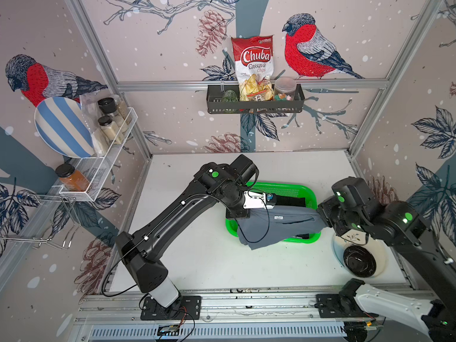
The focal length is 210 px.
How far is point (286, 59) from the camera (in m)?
0.907
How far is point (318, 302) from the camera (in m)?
0.747
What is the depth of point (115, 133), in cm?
78.9
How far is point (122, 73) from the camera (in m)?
0.917
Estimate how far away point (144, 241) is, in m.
0.421
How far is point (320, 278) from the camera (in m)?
0.816
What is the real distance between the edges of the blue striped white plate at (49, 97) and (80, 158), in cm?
20.0
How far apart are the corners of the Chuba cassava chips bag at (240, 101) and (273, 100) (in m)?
0.143
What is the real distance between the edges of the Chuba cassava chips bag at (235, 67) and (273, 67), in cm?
16.6
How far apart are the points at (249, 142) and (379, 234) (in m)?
0.897
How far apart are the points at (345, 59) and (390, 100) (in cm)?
29.6
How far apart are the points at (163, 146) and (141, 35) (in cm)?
56.5
